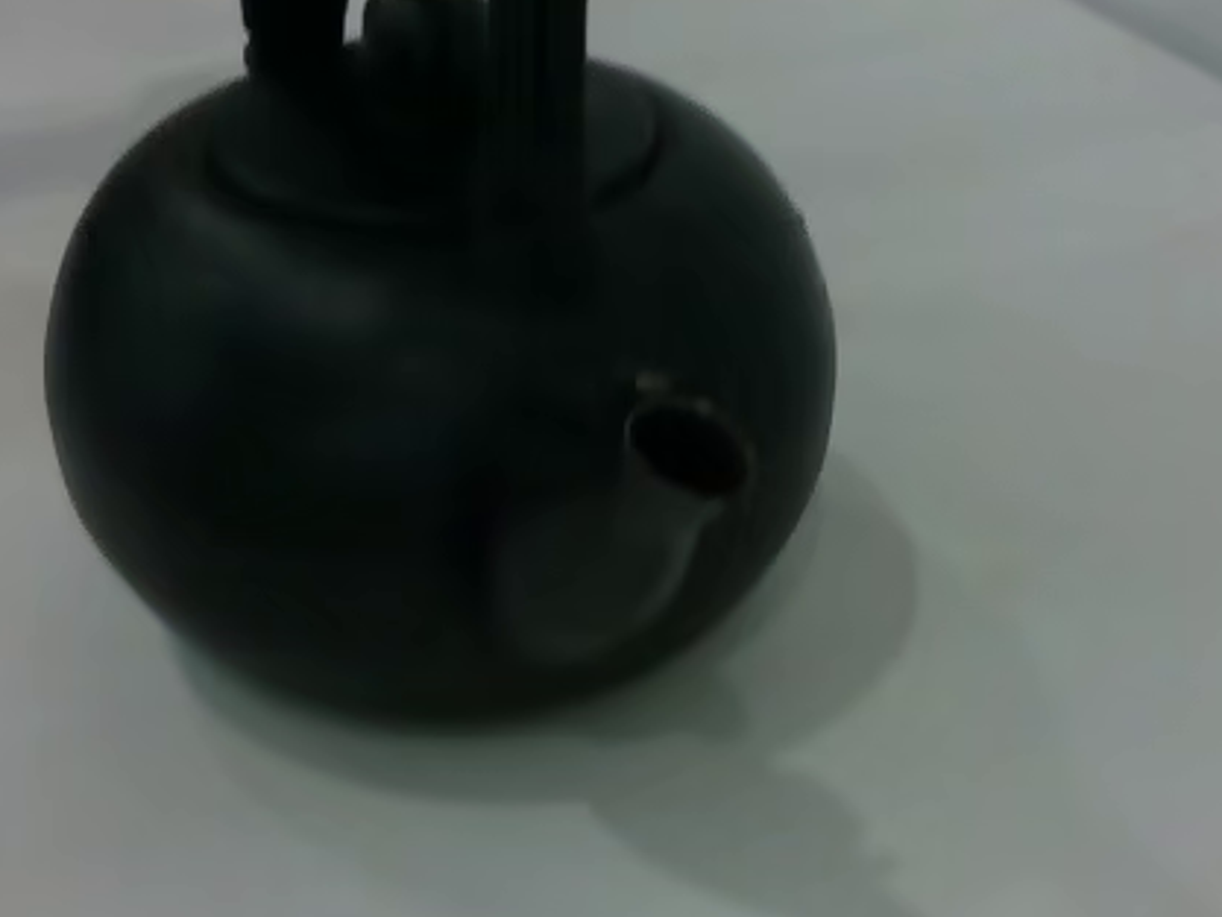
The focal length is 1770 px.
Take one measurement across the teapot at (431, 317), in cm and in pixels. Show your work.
Actual span ~ 12.5 cm
Opposite edges: (51, 317), (830, 317)
Apparent span = 830 - 51 = 779 px
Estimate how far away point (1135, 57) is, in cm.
53.4
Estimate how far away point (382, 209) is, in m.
0.26
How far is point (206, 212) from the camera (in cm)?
26.3
